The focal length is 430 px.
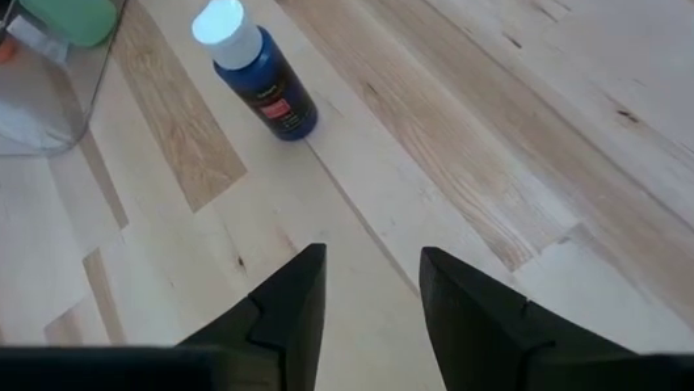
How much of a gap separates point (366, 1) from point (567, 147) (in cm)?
16.7

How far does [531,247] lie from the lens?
222mm

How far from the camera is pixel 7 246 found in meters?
0.316

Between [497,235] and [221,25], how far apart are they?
0.172m

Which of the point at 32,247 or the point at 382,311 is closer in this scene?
the point at 382,311

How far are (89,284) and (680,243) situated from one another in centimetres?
34.5

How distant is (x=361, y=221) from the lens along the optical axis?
0.250 metres

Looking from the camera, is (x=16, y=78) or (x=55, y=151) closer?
(x=55, y=151)

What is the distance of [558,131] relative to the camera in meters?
0.237

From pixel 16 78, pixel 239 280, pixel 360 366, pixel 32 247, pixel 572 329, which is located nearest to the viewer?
pixel 572 329

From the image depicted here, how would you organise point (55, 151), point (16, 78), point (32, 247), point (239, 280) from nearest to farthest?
point (239, 280)
point (32, 247)
point (55, 151)
point (16, 78)

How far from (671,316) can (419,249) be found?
0.387 ft

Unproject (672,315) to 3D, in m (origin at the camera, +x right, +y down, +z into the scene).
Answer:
(0.148, 0.055, 0.197)

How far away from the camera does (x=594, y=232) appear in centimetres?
21.6

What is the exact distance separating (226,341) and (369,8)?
0.932ft

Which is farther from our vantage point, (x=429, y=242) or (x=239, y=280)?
(x=239, y=280)

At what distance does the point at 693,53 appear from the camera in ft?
0.759

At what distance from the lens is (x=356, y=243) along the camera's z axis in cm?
24.7

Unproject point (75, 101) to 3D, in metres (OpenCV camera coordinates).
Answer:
(-0.225, -0.078, 0.347)

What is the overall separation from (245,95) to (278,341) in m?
0.184

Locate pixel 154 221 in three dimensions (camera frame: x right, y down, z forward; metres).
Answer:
(-0.131, 0.017, 0.288)

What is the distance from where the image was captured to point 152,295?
0.270 m

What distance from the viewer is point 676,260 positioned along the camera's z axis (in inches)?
8.02
